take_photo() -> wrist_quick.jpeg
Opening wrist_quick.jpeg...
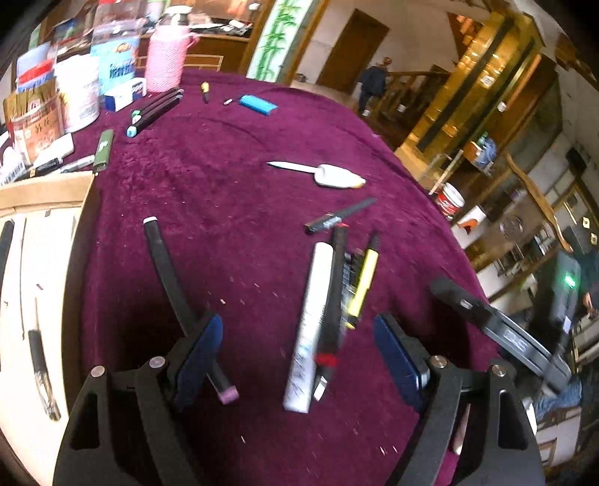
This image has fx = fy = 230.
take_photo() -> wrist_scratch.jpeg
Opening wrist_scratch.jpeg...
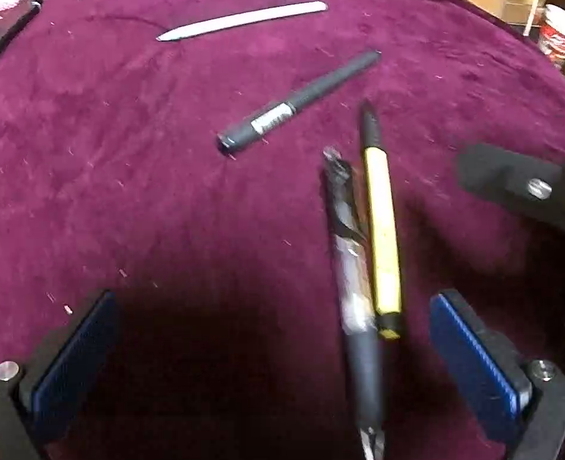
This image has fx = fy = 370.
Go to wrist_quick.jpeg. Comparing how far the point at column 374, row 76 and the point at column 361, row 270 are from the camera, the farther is the point at column 374, row 76.
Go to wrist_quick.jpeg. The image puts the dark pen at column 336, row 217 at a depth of 24.2cm.
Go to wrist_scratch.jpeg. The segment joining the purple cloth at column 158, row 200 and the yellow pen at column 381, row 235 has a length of 10.3cm.
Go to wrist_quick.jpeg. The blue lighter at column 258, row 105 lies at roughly 35.2cm from the camera.
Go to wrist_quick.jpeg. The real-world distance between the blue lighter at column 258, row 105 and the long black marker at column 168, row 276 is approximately 35.7cm.
